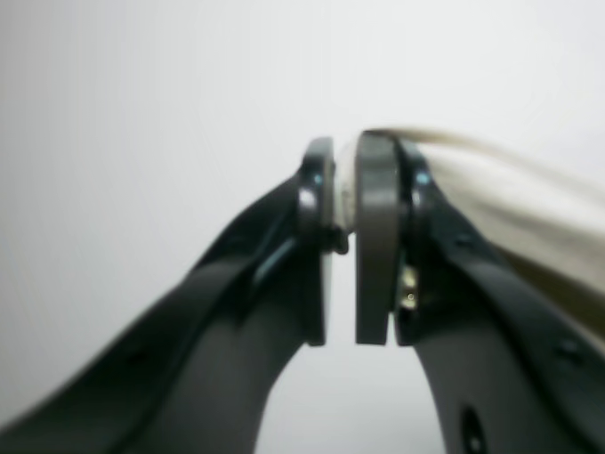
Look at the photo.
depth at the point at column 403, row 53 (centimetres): 40
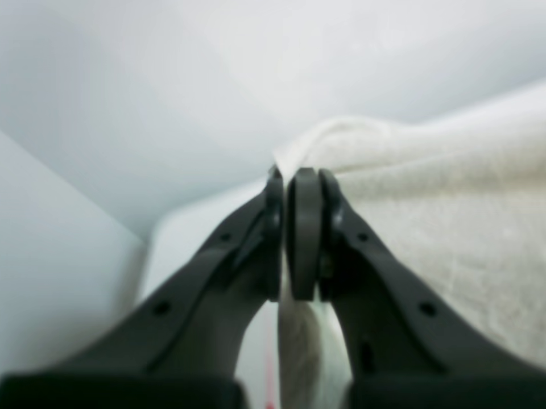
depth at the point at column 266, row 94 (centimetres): 50
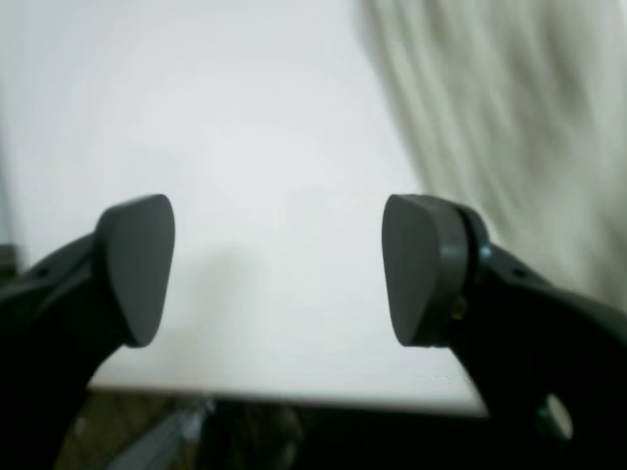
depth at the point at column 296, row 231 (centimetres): 20
